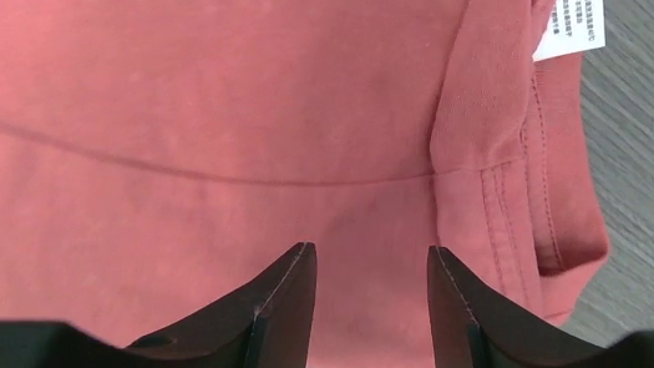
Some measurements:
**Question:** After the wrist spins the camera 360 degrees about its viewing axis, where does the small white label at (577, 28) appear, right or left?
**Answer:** right

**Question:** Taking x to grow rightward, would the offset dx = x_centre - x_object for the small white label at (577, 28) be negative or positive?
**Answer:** negative

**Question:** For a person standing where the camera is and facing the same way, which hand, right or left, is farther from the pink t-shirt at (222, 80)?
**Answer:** right

